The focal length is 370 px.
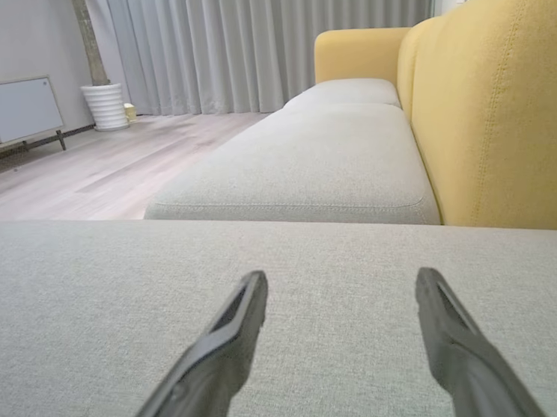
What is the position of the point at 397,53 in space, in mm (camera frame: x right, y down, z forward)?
(826, -1078, 2588)

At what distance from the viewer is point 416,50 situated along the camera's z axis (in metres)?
1.48

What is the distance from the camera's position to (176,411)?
2.56 inches

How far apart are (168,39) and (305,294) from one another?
415.1 centimetres

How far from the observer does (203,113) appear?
13.621ft

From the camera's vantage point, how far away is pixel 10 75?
2937mm

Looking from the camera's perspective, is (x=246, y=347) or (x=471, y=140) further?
(x=471, y=140)

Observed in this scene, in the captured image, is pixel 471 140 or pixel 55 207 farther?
pixel 55 207

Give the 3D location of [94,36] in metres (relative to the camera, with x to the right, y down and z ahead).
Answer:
(-1.497, -1.407, 3.439)

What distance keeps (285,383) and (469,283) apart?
0.19 m

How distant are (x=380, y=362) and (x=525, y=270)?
0.19 meters

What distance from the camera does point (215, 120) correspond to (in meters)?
3.65

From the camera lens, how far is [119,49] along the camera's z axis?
4.10 meters

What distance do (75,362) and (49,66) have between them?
11.705 feet

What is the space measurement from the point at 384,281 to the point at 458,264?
84mm

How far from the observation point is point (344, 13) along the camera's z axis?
347.6cm

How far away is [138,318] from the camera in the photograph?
1.031 ft

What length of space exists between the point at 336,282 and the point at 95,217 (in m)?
1.51

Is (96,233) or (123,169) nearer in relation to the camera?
(96,233)

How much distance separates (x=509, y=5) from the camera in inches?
18.43

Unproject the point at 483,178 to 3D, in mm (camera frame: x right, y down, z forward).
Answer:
(304, -46, 519)

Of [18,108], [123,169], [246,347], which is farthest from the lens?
[18,108]

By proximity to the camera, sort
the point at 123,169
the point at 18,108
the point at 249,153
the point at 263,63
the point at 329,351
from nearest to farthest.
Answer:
the point at 329,351 < the point at 249,153 < the point at 123,169 < the point at 18,108 < the point at 263,63
